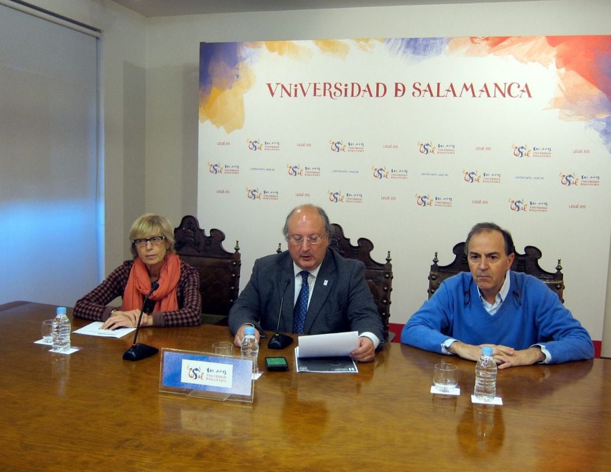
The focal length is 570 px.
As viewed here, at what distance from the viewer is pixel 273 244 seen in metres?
4.35

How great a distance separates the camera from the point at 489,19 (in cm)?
431

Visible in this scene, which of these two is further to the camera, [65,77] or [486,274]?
[65,77]

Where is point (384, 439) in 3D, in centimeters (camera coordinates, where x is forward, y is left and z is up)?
(138, -19, -49)

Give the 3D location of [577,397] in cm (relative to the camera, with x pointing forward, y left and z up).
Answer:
(168, -80, -48)

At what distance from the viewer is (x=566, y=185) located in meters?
3.85

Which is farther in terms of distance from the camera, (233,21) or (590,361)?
(233,21)

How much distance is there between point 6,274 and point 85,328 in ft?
6.23

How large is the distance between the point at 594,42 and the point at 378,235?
1909mm

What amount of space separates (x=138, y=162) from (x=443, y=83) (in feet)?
9.12

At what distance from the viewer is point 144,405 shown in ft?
5.06

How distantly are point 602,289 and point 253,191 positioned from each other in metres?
2.56

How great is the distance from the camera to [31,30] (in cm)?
393

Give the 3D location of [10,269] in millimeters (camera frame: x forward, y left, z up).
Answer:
(3847, 2013, -230)

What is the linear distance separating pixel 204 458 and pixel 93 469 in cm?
23

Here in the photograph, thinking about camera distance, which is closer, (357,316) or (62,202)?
(357,316)

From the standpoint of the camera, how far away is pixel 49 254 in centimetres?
421

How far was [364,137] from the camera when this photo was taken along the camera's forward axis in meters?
4.13

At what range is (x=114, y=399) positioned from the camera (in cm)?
158

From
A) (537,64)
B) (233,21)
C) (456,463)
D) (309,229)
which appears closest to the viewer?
(456,463)

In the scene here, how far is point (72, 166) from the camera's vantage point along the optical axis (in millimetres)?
4393

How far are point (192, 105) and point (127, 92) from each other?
0.56 meters

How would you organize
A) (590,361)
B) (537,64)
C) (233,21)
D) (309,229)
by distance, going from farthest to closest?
1. (233,21)
2. (537,64)
3. (309,229)
4. (590,361)
